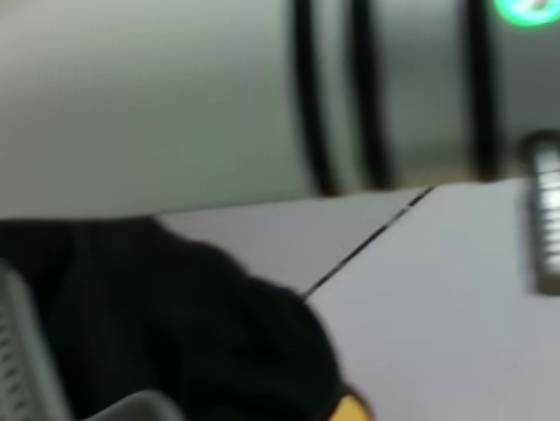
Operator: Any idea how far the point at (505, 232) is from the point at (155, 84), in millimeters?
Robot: About 523 mm
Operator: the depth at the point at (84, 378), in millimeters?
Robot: About 426 mm
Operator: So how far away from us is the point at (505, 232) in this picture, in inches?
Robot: About 28.8 in
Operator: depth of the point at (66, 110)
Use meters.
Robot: About 0.250 m
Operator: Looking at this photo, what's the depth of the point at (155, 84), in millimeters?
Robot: About 244 mm
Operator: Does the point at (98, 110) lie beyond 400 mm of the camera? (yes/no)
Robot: No
